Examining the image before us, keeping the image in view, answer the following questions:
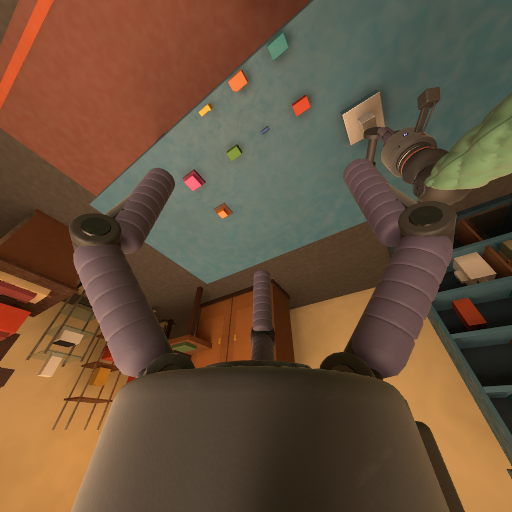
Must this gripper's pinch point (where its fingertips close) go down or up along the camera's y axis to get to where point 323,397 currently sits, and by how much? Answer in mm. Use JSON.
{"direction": "down", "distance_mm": 47}

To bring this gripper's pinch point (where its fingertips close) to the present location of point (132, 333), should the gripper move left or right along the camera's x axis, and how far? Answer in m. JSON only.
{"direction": "left", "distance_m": 0.036}

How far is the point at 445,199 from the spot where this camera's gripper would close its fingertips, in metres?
0.37

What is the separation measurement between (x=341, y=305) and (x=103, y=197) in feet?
9.48

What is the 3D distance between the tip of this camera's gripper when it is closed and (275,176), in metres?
0.69

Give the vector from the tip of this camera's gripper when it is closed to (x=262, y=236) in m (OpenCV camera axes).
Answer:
(0.029, -0.071, 0.863)

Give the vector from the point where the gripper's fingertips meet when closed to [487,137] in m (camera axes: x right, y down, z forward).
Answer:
(0.259, -0.110, 0.102)

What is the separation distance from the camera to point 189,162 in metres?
0.72

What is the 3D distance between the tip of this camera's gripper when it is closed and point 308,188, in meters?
0.74

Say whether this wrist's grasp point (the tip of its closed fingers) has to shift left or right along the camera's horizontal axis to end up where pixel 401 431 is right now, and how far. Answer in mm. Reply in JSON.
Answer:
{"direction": "right", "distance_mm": 24}

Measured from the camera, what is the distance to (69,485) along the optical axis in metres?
2.58

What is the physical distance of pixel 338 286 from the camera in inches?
108.26

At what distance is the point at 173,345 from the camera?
7.919ft

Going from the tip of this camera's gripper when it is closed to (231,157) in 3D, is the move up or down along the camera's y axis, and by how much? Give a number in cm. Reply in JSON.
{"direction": "up", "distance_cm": 30.7}

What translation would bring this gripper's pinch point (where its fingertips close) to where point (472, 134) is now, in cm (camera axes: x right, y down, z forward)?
(26.5, -12.7, 12.4)

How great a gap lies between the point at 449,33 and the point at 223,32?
989mm

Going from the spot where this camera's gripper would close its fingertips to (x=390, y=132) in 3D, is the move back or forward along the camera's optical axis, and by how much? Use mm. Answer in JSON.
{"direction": "forward", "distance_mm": 359}

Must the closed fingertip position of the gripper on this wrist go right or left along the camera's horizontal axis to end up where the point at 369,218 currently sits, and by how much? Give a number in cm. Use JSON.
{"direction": "right", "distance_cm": 4.2}

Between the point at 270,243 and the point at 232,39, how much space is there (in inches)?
40.86

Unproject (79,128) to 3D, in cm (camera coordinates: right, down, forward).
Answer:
(-114.9, -83.0, 132.8)
